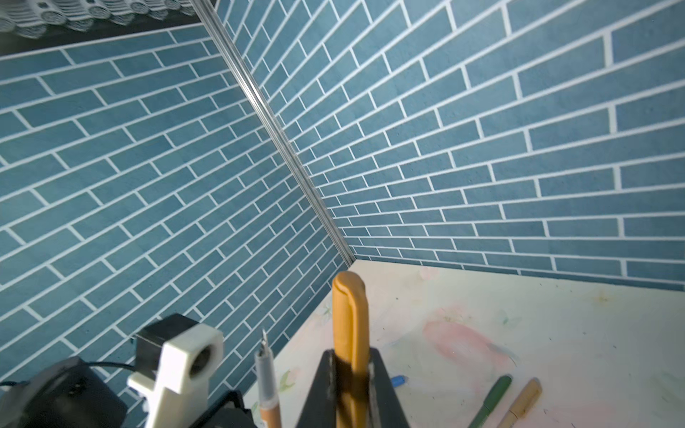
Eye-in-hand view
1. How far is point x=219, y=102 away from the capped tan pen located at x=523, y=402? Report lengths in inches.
Approximately 35.6 inches.
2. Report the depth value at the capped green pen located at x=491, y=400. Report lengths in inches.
Approximately 14.5 inches.
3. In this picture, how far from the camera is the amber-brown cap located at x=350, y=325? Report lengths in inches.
Approximately 3.3 inches.
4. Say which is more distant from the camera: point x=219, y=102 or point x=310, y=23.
Point x=219, y=102.
